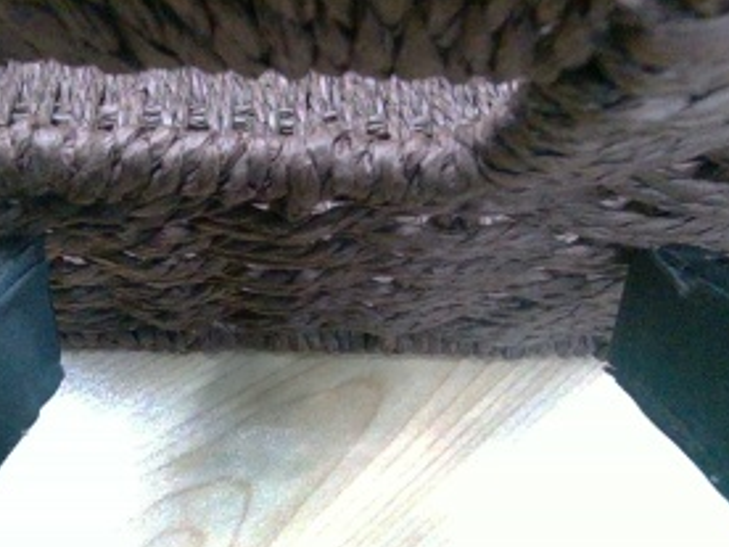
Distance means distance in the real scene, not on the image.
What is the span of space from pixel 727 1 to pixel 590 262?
5.4 cm

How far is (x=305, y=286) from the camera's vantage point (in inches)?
3.65

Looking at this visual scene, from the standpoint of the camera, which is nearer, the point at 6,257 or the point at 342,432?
the point at 6,257

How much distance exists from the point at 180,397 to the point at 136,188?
7.9cm

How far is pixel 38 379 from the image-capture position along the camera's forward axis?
0.076m

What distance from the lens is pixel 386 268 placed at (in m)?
0.089

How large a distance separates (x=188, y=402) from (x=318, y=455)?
1.25 inches

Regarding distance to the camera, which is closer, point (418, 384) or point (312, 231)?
point (312, 231)

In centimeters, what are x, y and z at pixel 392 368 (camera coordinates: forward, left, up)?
(13.7, -0.6, -2.2)

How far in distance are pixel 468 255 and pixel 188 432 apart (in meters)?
0.078

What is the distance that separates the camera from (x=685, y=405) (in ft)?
0.260

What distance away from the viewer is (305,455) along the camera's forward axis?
5.01 inches

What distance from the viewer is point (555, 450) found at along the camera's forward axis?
0.134 m

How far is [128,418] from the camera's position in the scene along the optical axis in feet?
0.410

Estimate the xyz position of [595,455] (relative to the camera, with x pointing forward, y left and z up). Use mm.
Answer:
(135, -51, -41)

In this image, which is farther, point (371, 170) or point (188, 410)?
point (188, 410)

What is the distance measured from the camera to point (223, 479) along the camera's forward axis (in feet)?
0.404
